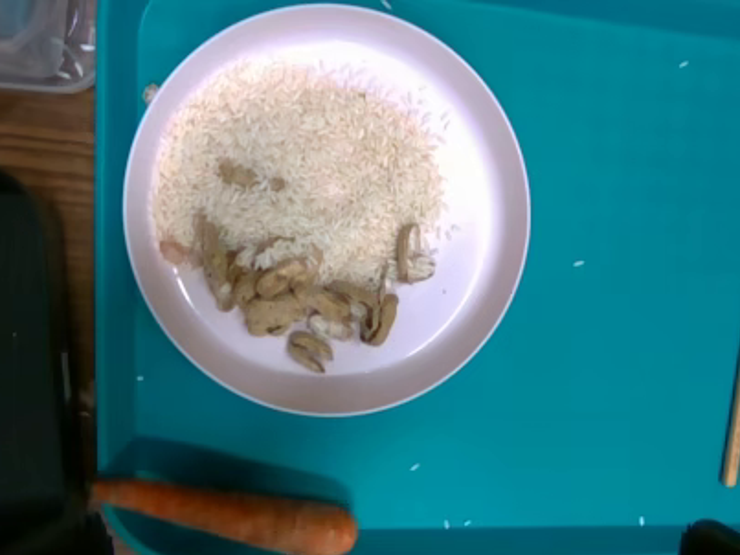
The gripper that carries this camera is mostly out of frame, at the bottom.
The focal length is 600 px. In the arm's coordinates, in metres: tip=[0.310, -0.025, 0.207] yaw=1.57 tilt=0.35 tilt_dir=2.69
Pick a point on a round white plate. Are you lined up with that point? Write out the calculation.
Round white plate: pixel (331, 35)
Where the gripper would land: (329, 345)
Error right in the image ~ 0.001 m
Error up in the image ~ 0.142 m
Image right, in the arm's axes = (cos(yaw), sin(yaw)) = (cos(1.57), sin(1.57)) = (0.001, 1.000)
Image up, in the arm's axes = (-sin(yaw), cos(yaw)) = (-1.000, 0.001)
Move = error right * image right + error up * image up = 0.001 * (0.001, 1.000) + 0.142 * (-1.000, 0.001) = (-0.142, 0.001) m
Target = tip + move = (0.310, -0.025) + (-0.142, 0.001) = (0.168, -0.024) m
Distance to move = sqrt((-0.142)**2 + 0.001**2) = 0.142 m
Lined up (within 0.02 m)? 0.142 >= 0.02, so no
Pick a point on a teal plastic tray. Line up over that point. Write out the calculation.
Teal plastic tray: pixel (544, 465)
Where the gripper would land: (329, 345)
Error right in the image ~ 0.118 m
Error up in the image ~ -0.071 m
Image right, in the arm's axes = (cos(yaw), sin(yaw)) = (cos(1.57), sin(1.57)) = (0.001, 1.000)
Image up, in the arm's axes = (-sin(yaw), cos(yaw)) = (-1.000, 0.001)
Move = error right * image right + error up * image up = 0.118 * (0.001, 1.000) + (-0.071) * (-1.000, 0.001) = (0.071, 0.118) m
Target = tip + move = (0.310, -0.025) + (0.071, 0.118) = (0.381, 0.093) m
Distance to move = sqrt(0.071**2 + 0.118**2) = 0.138 m
Lined up before moving (within 0.02 m)? 0.138 >= 0.02, so no
